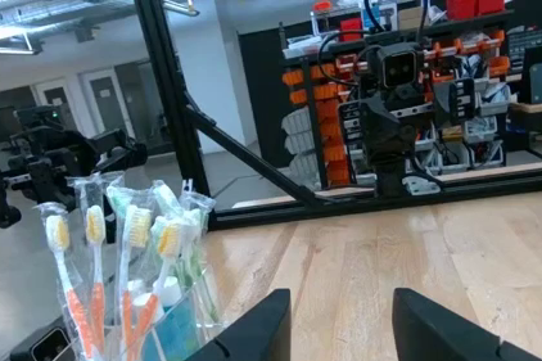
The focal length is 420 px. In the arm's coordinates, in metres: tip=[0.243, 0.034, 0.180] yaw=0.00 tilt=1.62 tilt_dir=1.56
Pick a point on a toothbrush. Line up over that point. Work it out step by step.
Toothbrush: at (138, 216)
Spot straight below the gripper: below the picture
Offset right in the picture ≈ -0.136 m
Offset up in the picture ≈ 0.198 m
Picture right, in the arm's axes = (cos(yaw), sin(yaw)) = (cos(0.00), sin(0.00)) = (1.000, 0.000)
Picture up, in the arm's axes = (-sin(yaw), cos(yaw)) = (0.000, 1.000)
Move = offset right * picture right + offset up * picture up = -0.136 * (1.000, 0.000) + 0.198 * (0.000, 1.000) = (-0.136, 0.198) m
Target = tip + move = (0.243, 0.034) + (-0.136, 0.198) = (0.107, 0.232) m
Distance to move = sqrt((-0.136)^2 + 0.198^2) = 0.240 m
Already lined up (within 0.02 m)? 0.240 >= 0.02, so no
